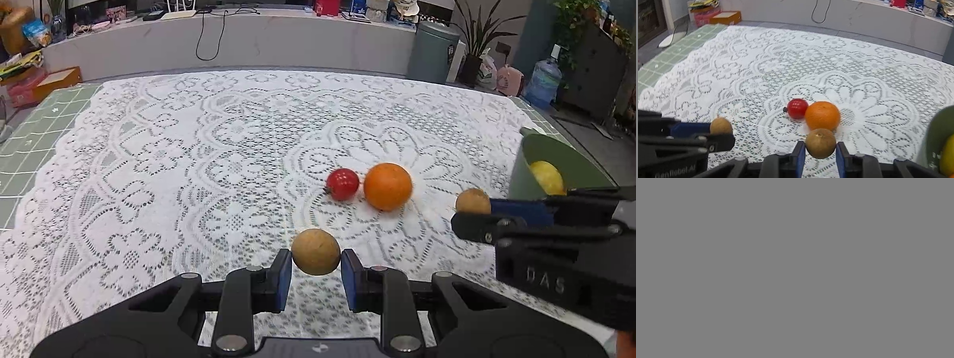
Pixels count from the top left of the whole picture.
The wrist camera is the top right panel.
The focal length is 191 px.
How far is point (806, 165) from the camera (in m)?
0.227
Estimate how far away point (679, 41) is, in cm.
51.5
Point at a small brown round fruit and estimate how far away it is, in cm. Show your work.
Location: (820, 143)
Opposite edges: (816, 129), (825, 158)
Size in the image = √((825 − 816)² + (158 − 129)²) = 30 px
Real size ≈ 2.4 cm
Depth = focal length × real size / size in the image = 191 × 2.4 / 30 = 15.3 cm
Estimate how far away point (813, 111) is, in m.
0.252
